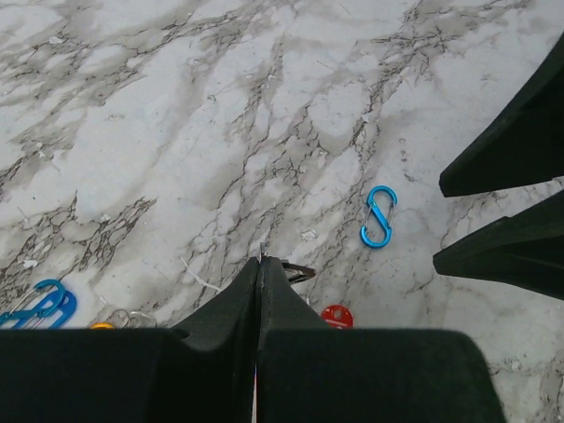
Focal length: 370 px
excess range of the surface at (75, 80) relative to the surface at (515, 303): 4.3 centimeters
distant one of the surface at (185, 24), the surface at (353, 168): The surface at (185, 24)
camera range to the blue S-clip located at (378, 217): 27.5 centimeters
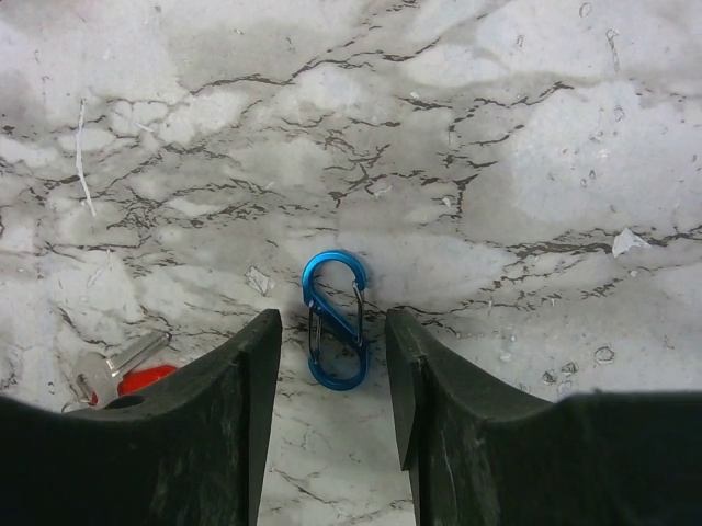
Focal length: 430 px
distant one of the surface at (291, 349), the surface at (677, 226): The surface at (291, 349)
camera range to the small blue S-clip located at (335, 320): 15.6 centimeters
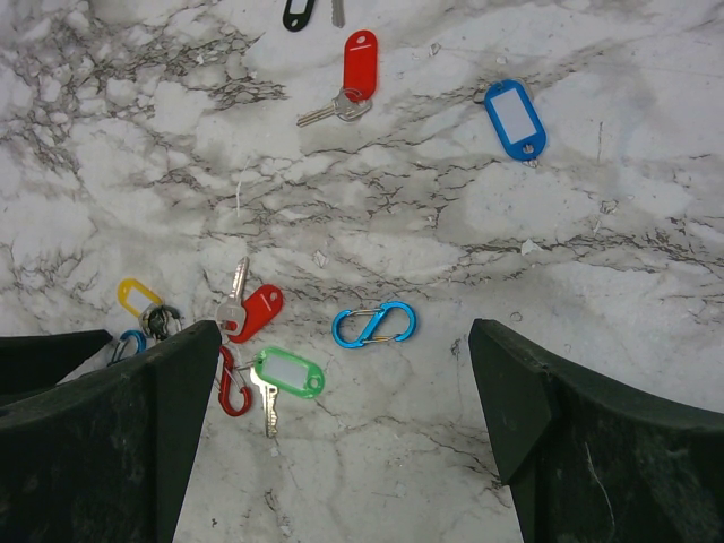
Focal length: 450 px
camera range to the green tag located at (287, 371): 27.5 centimeters
